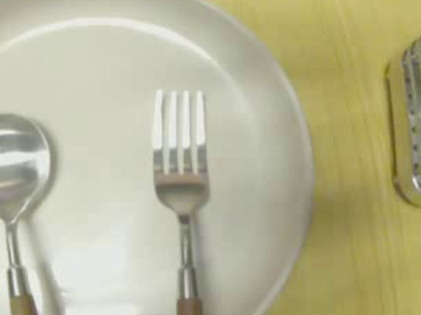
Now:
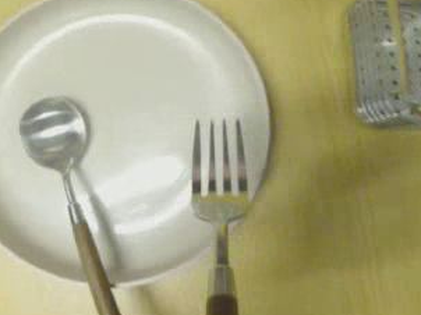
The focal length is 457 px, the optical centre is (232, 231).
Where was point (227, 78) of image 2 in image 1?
[251, 117]
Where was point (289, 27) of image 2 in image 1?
[322, 70]
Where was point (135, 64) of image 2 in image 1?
[131, 85]
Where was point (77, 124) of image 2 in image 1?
[39, 156]
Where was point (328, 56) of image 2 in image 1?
[365, 110]
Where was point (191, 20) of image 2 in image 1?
[215, 37]
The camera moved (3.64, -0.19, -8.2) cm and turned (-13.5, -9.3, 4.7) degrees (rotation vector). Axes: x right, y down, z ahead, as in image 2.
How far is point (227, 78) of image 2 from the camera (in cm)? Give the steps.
In image 1: (251, 117)
Lens distortion: too large to triangulate
Depth ≈ 26.5 cm
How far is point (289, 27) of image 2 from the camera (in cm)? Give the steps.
In image 1: (322, 70)
Lens distortion: too large to triangulate
Depth ≈ 27.6 cm
